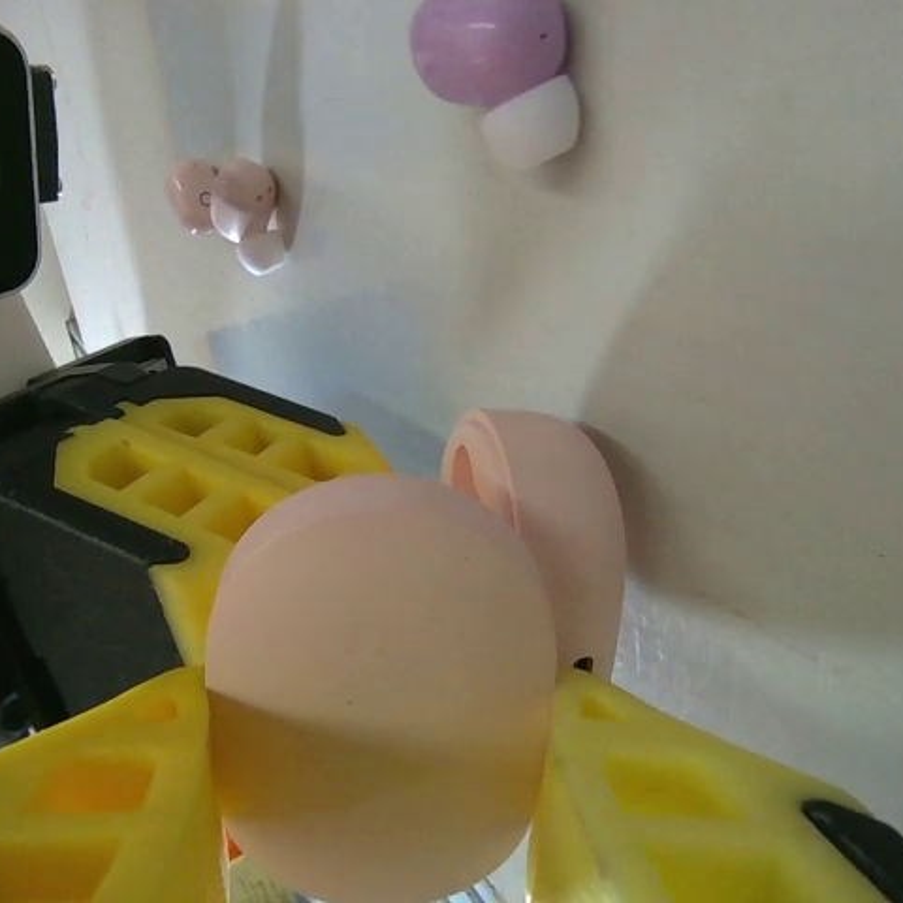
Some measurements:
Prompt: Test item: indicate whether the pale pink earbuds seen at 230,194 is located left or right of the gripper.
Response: left

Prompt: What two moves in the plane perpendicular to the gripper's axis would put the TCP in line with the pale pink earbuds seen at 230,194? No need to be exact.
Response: 0.04 m to the left / 0.05 m up

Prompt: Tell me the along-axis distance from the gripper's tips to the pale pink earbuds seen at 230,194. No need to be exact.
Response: 0.12 m

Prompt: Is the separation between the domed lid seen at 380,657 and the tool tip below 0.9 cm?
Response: no

